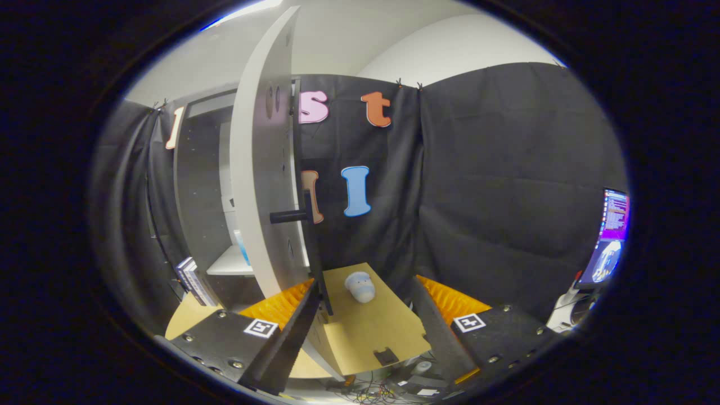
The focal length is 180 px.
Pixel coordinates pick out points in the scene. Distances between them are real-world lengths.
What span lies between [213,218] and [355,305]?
0.696m

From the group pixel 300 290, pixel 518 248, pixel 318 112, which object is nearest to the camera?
pixel 300 290

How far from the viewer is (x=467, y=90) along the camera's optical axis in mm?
653

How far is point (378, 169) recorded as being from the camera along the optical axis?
976mm

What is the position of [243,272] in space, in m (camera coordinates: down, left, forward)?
(0.212, 0.356, 0.429)

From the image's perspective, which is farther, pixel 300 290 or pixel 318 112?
pixel 318 112

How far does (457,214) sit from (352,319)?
0.756 meters

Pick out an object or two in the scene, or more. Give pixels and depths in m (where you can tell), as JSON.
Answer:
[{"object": "tan tabletop", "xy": [365, 332], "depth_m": 0.517}, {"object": "lit monitor", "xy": [610, 236]}, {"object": "white shelf", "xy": [230, 263], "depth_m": 0.466}, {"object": "white cabinet door", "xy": [261, 185]}]

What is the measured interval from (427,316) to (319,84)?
3.573 feet

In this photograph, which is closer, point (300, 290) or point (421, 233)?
point (300, 290)

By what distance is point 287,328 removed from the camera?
0.073m

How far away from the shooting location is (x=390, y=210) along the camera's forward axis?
1.034m

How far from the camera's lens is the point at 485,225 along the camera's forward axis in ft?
2.392

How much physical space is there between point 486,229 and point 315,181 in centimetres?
86.0

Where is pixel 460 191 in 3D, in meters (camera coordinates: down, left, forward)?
(-0.107, -0.490, 0.843)

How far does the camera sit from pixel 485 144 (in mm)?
672

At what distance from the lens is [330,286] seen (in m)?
0.842

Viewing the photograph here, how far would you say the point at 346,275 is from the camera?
0.955 metres
